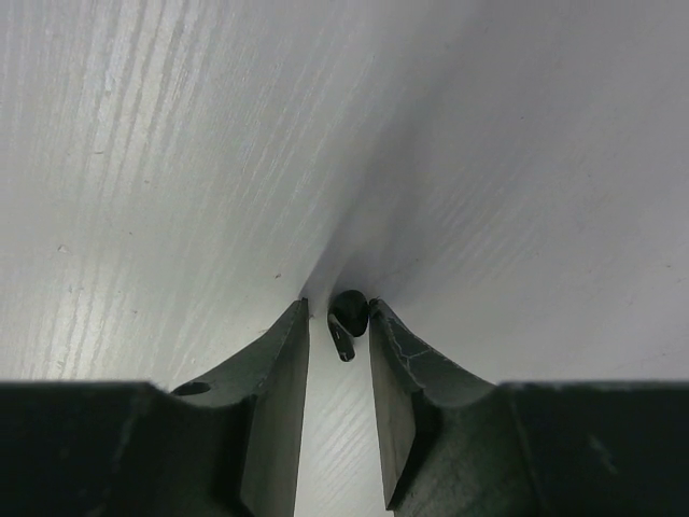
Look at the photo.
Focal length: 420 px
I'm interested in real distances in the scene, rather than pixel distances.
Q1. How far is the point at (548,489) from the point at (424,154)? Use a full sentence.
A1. Measured in 3D, the distance from the point at (548,489) to the point at (424,154) is 0.106 m.

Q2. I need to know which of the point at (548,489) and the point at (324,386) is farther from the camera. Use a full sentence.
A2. Given the point at (548,489) and the point at (324,386), the farther one from the lens is the point at (324,386).

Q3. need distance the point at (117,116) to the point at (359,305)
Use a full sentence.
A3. Between the point at (117,116) and the point at (359,305), the distance is 0.091 m.

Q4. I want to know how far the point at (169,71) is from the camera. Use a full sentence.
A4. From where the picture was taken, the point at (169,71) is about 0.110 m away.

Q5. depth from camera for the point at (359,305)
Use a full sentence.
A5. By my estimate, the point at (359,305) is 0.143 m from the camera.

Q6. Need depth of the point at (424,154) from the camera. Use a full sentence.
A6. Along the camera's viewing axis, the point at (424,154) is 0.125 m out.

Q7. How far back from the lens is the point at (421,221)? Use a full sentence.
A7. The distance from the camera to the point at (421,221) is 0.135 m.

